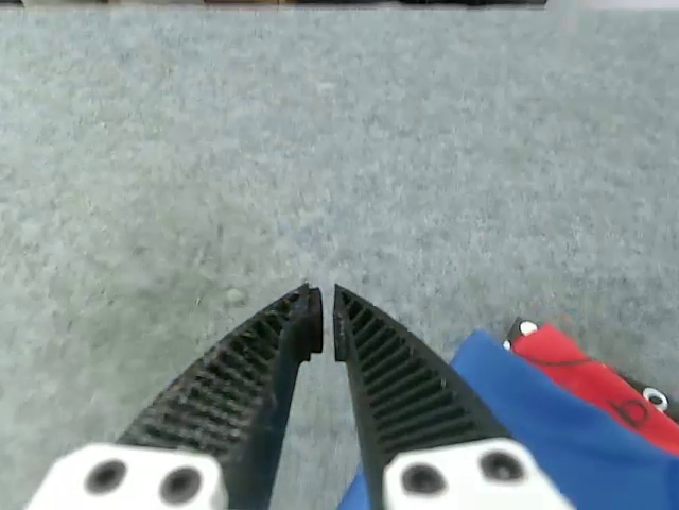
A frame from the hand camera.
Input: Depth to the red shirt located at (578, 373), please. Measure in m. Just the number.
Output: 0.269
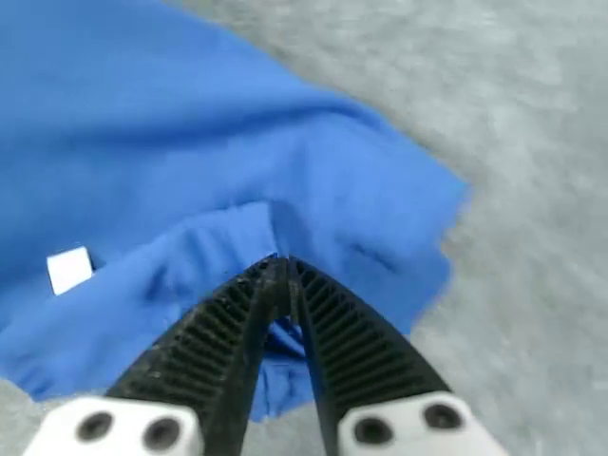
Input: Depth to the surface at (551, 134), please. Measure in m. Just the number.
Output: 0.171
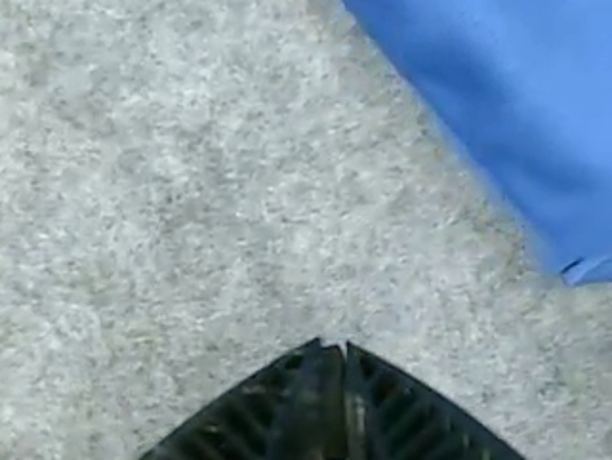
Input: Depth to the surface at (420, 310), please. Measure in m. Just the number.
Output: 0.195
